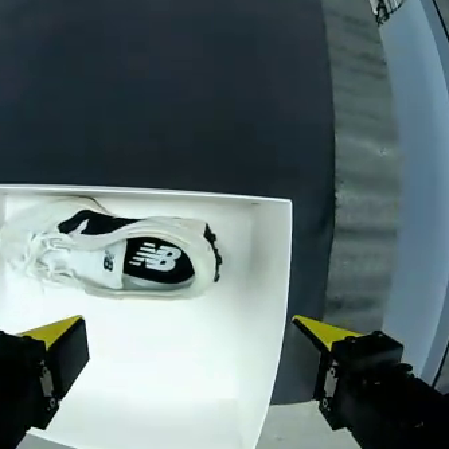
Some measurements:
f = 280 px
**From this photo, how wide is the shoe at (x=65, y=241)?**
I'd estimate 8.7 cm.

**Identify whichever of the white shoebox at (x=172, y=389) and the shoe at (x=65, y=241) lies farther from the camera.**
The white shoebox, it's more distant.

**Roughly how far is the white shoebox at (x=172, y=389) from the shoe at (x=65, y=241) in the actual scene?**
The distance is about 26.8 cm.

